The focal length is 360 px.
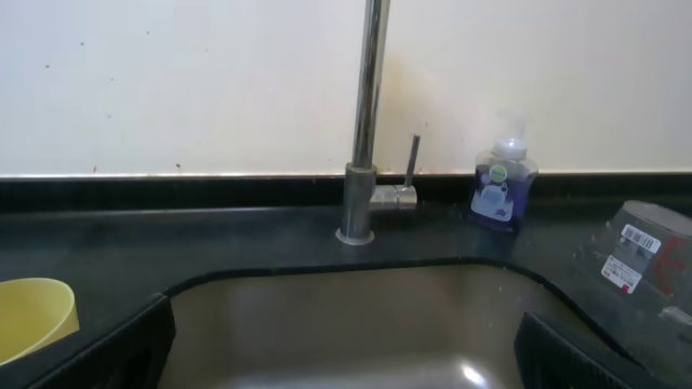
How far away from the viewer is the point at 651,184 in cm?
62.1

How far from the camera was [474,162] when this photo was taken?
1.846ft

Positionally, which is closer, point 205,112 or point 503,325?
point 503,325

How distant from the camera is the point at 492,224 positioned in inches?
19.56

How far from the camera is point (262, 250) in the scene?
41.2 cm

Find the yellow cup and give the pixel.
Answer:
(31, 313)

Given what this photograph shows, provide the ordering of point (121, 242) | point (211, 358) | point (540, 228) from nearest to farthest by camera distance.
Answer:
point (211, 358), point (121, 242), point (540, 228)

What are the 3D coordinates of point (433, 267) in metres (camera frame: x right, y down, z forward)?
(0.104, 0.082, 0.417)

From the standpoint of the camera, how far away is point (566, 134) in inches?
22.61

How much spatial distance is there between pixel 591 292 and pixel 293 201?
1.239 feet

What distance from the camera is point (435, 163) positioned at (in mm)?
550

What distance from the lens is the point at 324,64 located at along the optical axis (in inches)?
17.91

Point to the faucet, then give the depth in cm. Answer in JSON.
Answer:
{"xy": [368, 129], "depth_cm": 40.0}

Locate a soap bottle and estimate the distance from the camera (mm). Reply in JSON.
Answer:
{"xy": [503, 185], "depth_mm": 476}

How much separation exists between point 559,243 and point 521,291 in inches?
4.48

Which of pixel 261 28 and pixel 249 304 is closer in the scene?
pixel 249 304

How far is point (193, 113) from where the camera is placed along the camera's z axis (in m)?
0.45

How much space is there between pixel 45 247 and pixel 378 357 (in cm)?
39.9

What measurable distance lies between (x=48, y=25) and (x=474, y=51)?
513mm

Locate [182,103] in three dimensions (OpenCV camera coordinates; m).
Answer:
(-0.203, -0.118, 0.439)
